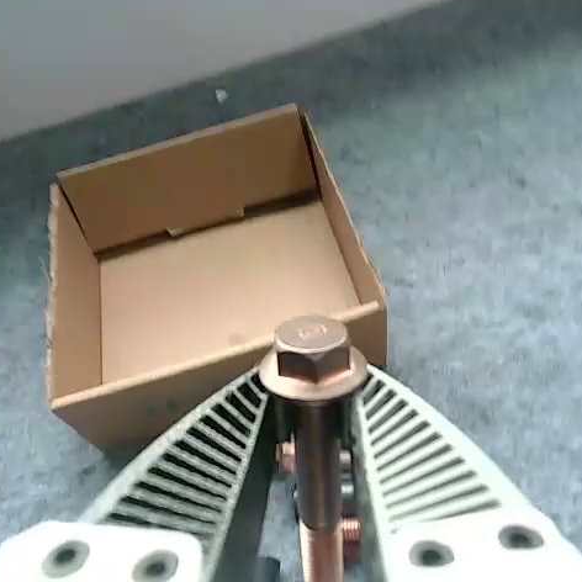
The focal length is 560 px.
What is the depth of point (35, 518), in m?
0.262
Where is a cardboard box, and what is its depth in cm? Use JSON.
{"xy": [79, 300], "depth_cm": 30.2}
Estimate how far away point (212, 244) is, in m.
0.347
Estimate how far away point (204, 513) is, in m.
0.085
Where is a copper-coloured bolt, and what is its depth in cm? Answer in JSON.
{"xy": [313, 353], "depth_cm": 11.2}
